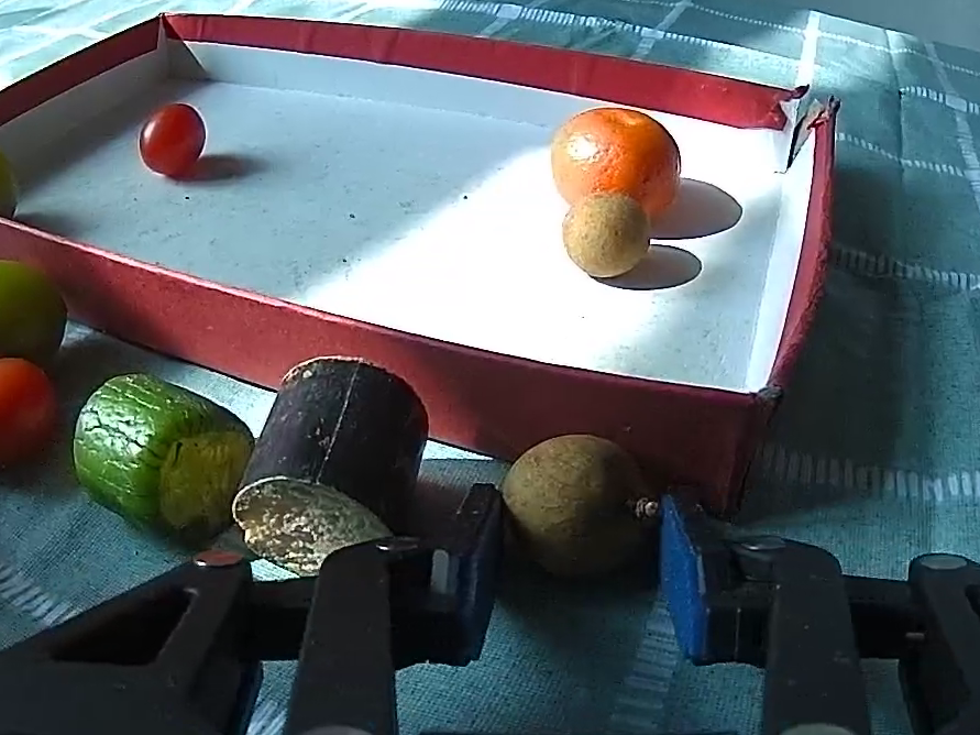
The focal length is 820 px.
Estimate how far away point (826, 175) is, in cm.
24.9
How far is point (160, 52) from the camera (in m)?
0.37
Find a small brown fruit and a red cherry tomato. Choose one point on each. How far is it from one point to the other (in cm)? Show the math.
Small brown fruit: pixel (605, 233), depth ≈ 24.1 cm
Red cherry tomato: pixel (171, 140), depth ≈ 27.6 cm
Difference in the image plane ≈ 16.5 cm
Depth difference = 27.6 - 24.1 = 3.5 cm
Distance = √(difference in the image plane² + depth difference²) = √(16.5² + 3.5²) = 16.9 cm
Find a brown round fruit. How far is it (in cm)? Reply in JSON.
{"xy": [577, 506], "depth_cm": 13.8}
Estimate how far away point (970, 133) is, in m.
0.40
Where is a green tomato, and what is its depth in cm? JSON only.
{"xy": [6, 314], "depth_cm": 17.9}
